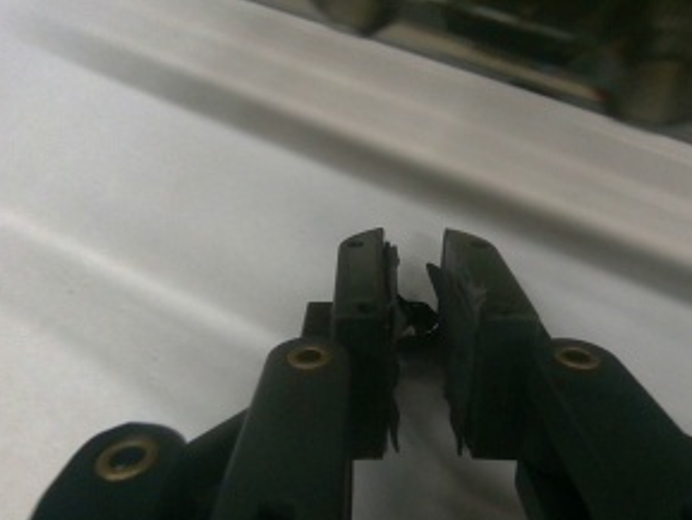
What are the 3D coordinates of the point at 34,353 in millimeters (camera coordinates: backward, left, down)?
(-111, 65, 20)

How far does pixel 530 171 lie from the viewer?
0.423ft

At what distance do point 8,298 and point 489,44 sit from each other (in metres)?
0.135

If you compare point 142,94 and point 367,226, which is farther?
point 142,94

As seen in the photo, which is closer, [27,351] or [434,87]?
[27,351]

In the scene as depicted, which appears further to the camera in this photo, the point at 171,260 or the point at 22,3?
the point at 22,3

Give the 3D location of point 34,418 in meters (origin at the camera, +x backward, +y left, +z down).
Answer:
(-0.105, 0.061, 0.031)

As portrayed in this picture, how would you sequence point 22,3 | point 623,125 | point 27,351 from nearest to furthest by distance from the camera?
1. point 27,351
2. point 623,125
3. point 22,3

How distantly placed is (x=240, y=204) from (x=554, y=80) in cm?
9.0

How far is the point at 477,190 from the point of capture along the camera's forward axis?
126 millimetres

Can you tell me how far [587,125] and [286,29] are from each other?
92 millimetres

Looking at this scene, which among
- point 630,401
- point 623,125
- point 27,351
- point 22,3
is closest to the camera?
point 630,401

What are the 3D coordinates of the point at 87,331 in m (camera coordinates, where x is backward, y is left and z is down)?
(-0.113, 0.055, 0.015)

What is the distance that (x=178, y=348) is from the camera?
0.362ft

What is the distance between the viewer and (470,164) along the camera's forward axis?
0.428 feet

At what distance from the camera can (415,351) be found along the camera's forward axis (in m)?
0.088

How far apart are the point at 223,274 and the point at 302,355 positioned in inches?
2.01

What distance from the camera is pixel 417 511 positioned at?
95 millimetres

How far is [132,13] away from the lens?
0.163m

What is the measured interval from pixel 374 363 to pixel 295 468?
25 millimetres

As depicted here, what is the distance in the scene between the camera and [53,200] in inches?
5.09

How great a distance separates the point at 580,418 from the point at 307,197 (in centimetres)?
8.3

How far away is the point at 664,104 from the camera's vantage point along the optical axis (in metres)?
0.129
